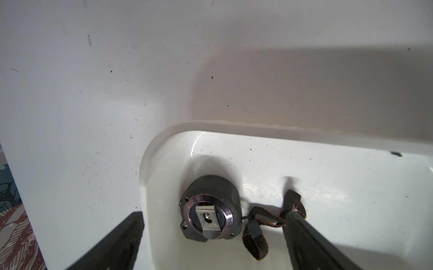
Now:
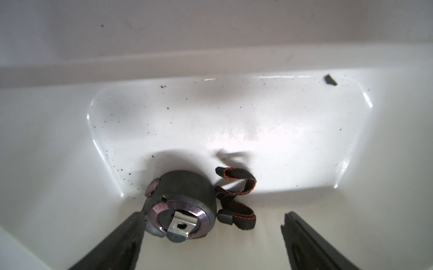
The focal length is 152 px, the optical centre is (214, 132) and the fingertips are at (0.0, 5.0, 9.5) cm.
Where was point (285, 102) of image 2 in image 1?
[351, 163]
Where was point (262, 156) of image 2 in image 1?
[323, 206]
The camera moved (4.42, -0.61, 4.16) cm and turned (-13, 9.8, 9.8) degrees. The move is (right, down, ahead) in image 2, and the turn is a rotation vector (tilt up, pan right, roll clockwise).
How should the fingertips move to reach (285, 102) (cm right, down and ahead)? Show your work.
Match in image 1: (351, 163)
Lens distortion: small
With the camera's turn undone = (351, 163) rotated by (13, -9.8, -9.8) degrees = (310, 108)
Parallax in x = 310 − 285 = 25 px
Pixels from centre = 310 − 214 = 96 px
Depth = (focal length × move right − pixels from centre × move ahead) / parallax = (152 × 4.42 − 96 × 4.16) / 25 = (671.84 − 399.36) / 25 = 272.48 / 25 = 10.9 cm
Right of the camera ≈ 5.1 cm
Down from the camera ≈ -2.0 cm
Offset = (right, down, depth) − fingertips = (5.1, -2.0, 10.9) − (0.0, 5.0, 9.5) = (5.1, -7.0, 1.4) cm
Between the fingers? no
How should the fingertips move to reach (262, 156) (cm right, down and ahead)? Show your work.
Match in image 1: (323, 206)
Lens distortion: small
With the camera's turn undone = (323, 206) rotated by (13, -9.8, -9.8) degrees = (289, 148)
Parallax in x = 289 − 262 = 27 px
Pixels from centre = 289 − 214 = 75 px
Depth = (focal length × move right − pixels from centre × move ahead) / parallax = (152 × 4.42 − 75 × 4.16) / 27 = (671.84 − 312) / 27 = 359.84 / 27 = 13.3 cm
Right of the camera = (x − centre x) × depth / focal length = (262 − 214) × 13.3 / 152 = 4.2 cm
Down from the camera = (y − centre y) × depth / focal length = (156 − 132) × 13.3 / 152 = 2.1 cm
Offset = (right, down, depth) − fingertips = (4.2, 2.1, 13.3) − (0.0, 5.0, 9.5) = (4.2, -2.9, 3.8) cm
Between the fingers? no
